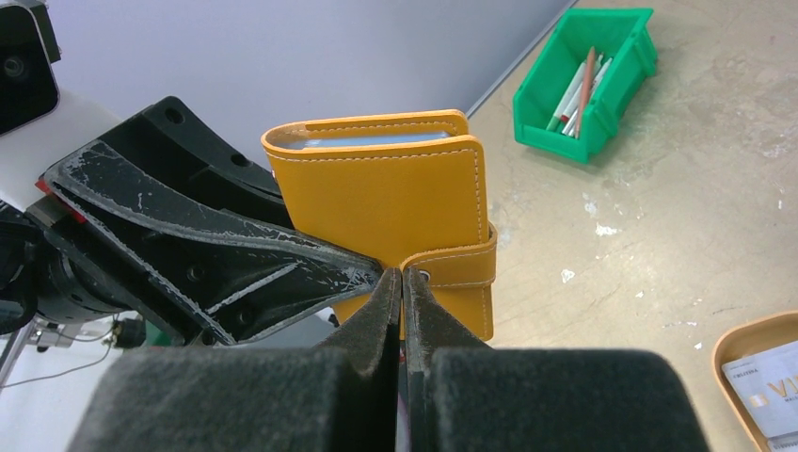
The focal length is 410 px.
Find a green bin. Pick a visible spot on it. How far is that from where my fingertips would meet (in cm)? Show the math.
Where the fingertips would meet: at (402, 274), depth ≈ 15.0 cm
Green bin: at (611, 30), depth ≈ 51.6 cm
Ahead = object depth − fingertip depth = 51.6 − 15.0 = 36.6 cm
Right of the fingertips ≈ 26.2 cm
Down from the fingertips ≈ -27.2 cm
Total distance = √(ahead² + right² + down²) = √(36.6² + 26.2² + (-27.2)²) = 52.6 cm
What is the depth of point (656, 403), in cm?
3.1
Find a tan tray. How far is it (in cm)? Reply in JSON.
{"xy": [769, 331], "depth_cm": 34.5}
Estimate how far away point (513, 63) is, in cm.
72.3
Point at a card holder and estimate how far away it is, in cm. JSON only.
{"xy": [380, 174], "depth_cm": 13.1}
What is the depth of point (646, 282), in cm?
44.4
